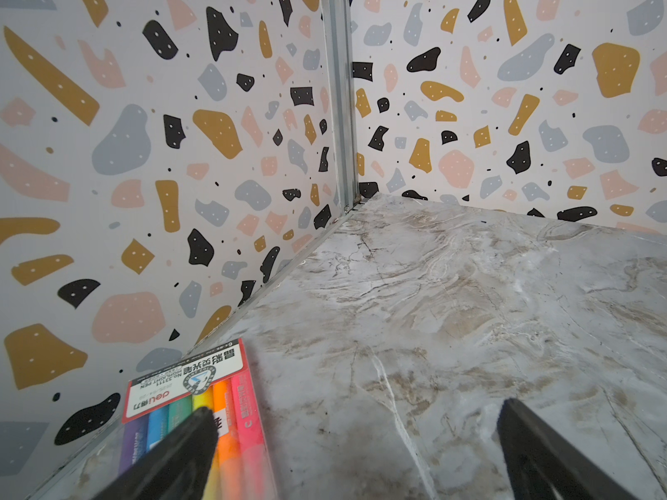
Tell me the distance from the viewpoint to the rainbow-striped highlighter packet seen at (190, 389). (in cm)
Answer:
Around 23.0cm.
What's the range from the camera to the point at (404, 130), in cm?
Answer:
The camera is 47.9cm from the point at (404, 130).
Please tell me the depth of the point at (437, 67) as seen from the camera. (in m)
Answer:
The camera is 0.410m from the point at (437, 67).
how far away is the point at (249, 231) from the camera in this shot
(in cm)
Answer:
The camera is 39.8cm from the point at (249, 231).
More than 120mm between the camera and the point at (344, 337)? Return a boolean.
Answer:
true
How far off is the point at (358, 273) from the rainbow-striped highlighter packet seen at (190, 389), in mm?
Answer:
I'd say 205mm.
